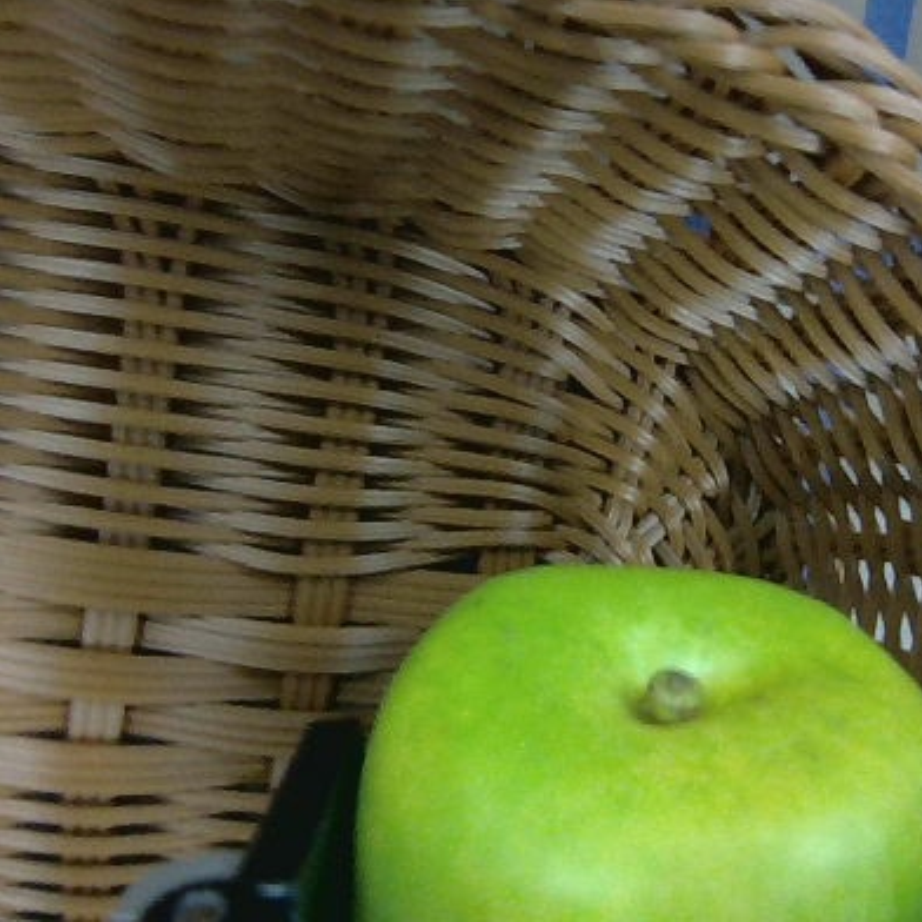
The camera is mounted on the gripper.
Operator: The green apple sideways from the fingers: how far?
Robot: Just about 0.6 cm to the left.
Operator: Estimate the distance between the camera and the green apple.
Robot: Close to 12.4 cm.
